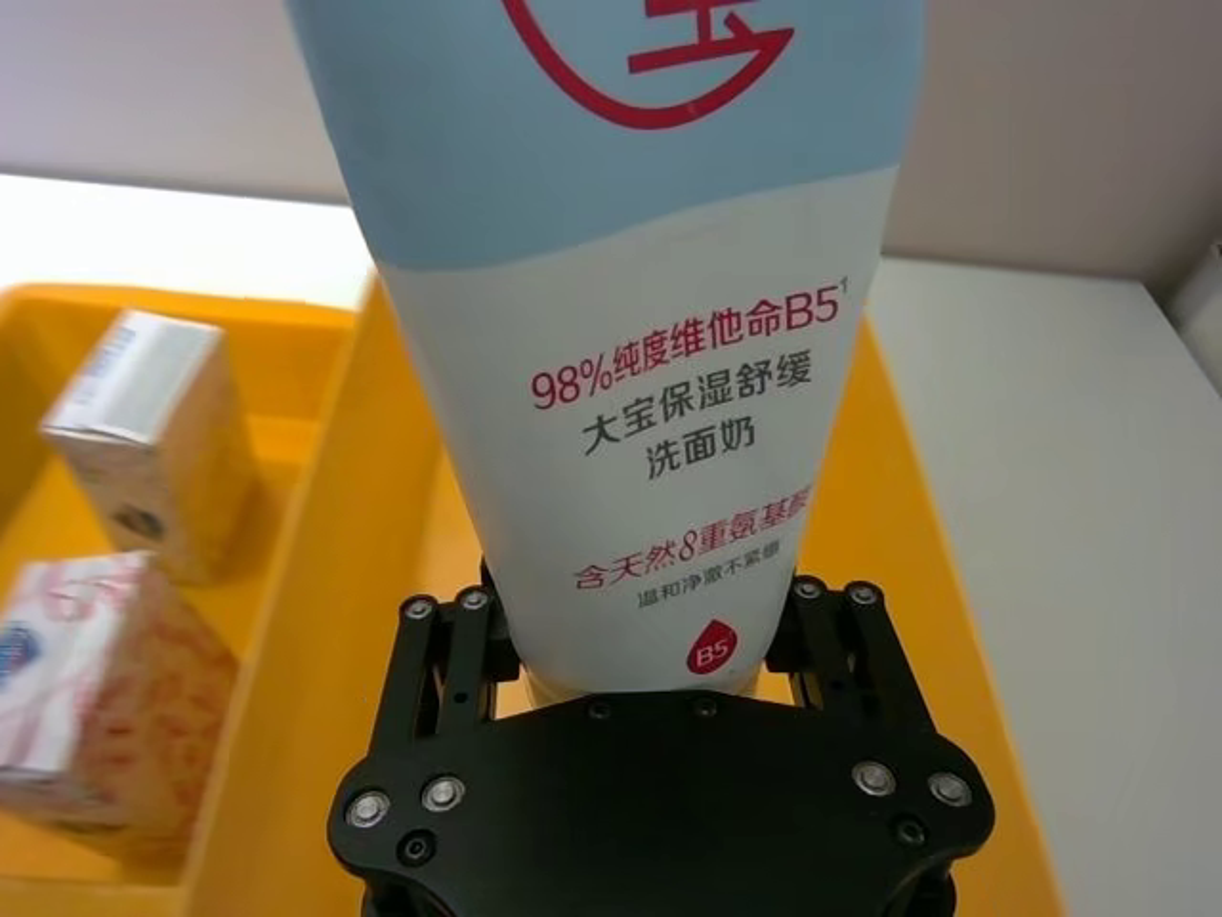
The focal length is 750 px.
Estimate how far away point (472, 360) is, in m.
0.082
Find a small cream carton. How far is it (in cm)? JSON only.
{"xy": [146, 425], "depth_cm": 23.9}
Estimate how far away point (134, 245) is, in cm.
44.2
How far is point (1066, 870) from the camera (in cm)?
28.2
